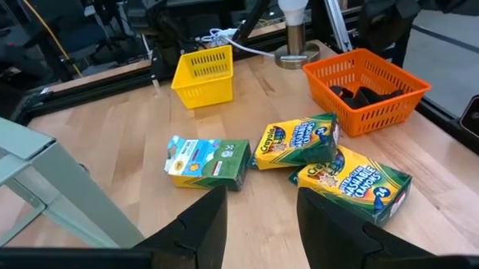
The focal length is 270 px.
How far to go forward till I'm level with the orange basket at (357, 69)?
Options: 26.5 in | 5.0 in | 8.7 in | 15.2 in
15.2 in
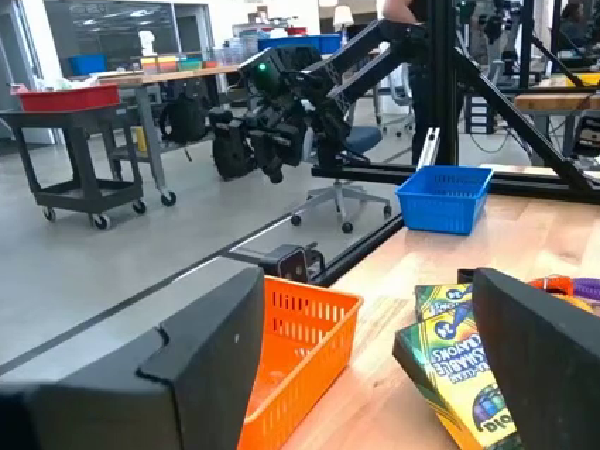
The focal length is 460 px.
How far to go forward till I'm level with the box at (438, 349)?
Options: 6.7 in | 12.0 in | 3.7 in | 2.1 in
6.7 in
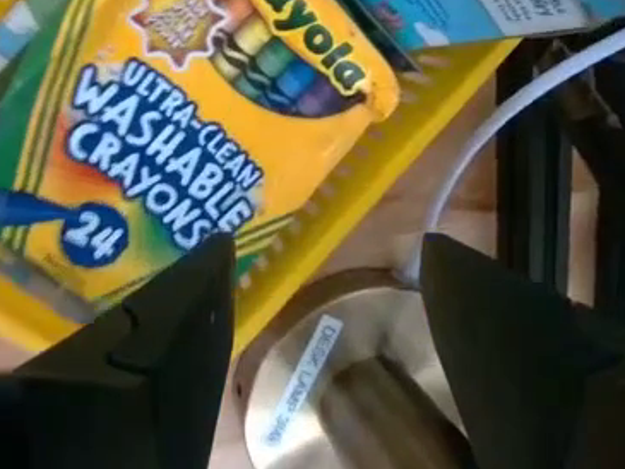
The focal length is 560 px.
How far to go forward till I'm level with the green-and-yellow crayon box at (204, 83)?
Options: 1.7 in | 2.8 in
1.7 in
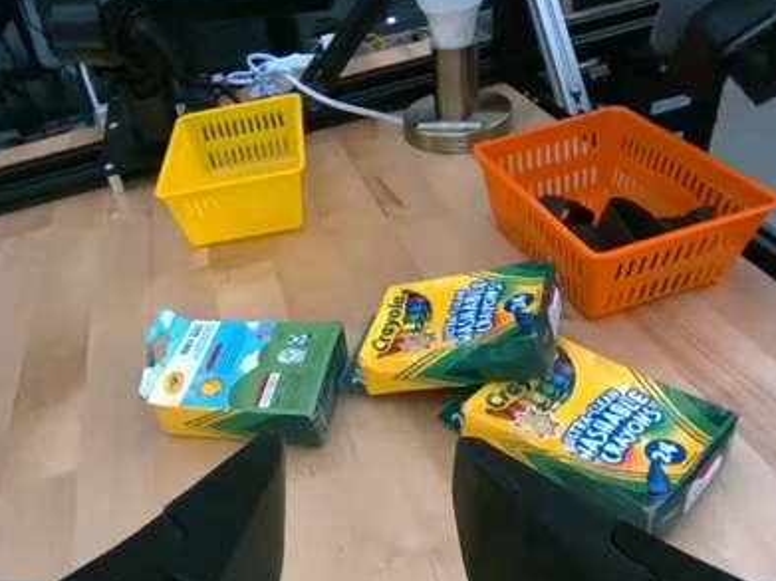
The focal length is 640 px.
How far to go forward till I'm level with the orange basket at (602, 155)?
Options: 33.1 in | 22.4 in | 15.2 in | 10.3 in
15.2 in
